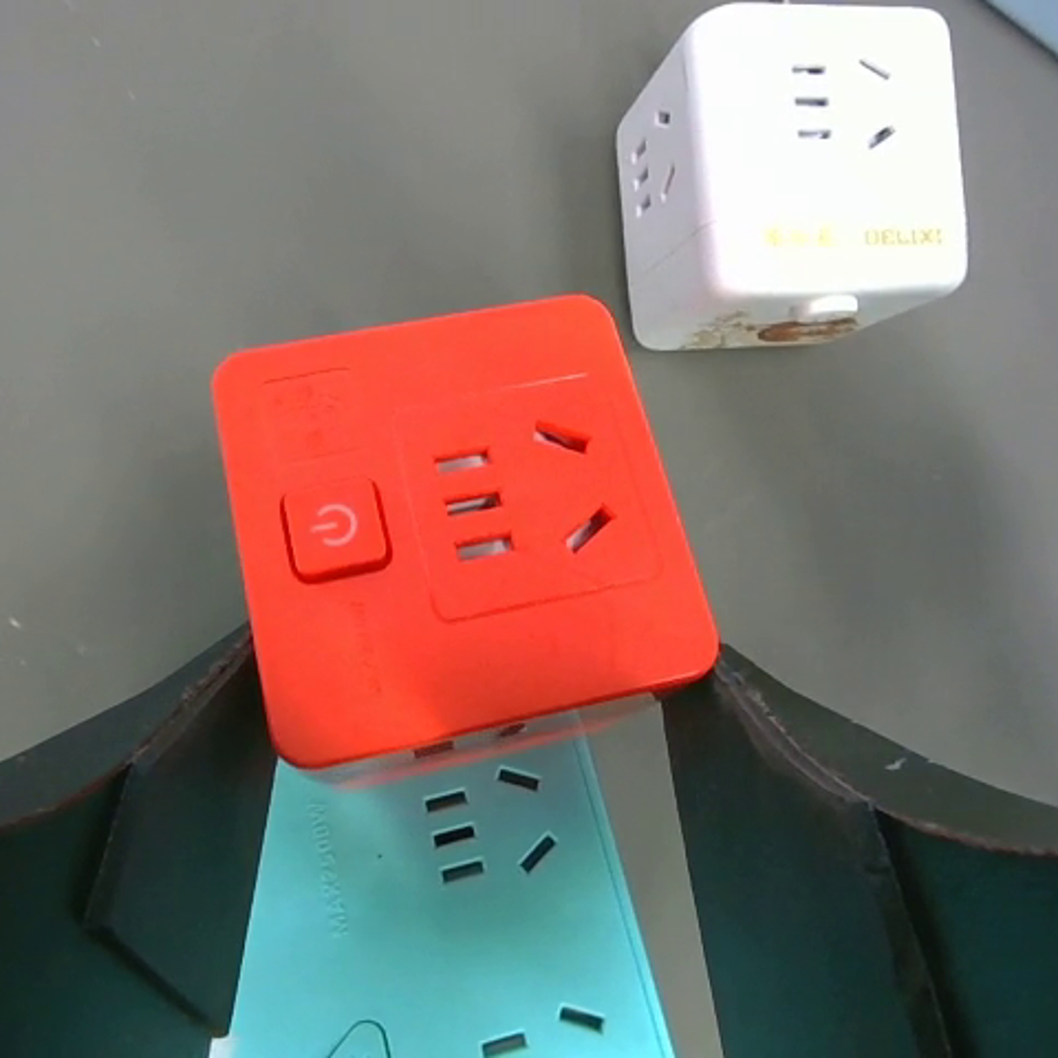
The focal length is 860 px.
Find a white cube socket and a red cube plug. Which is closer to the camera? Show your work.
White cube socket: at (790, 177), depth: about 16.5 cm
Red cube plug: at (457, 530), depth: about 11.3 cm
Comparison: 11.3 < 16.5
Answer: red cube plug
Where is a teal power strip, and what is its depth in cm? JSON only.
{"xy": [457, 924], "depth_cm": 15.7}
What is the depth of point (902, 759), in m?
0.086
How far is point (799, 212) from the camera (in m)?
0.165
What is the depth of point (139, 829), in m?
0.084
